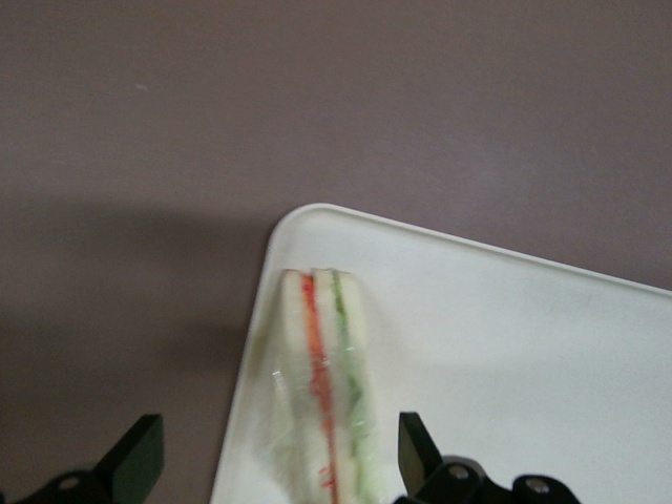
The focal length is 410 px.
Operator: How far away from the viewer does the cream tray at (504,336) sit in cm?
Robot: 29.9
Operator: Locate a sandwich and estimate the distance from the camera (cm).
Robot: (320,369), 24.0 cm
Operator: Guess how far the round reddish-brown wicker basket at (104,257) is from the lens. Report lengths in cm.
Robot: Not visible
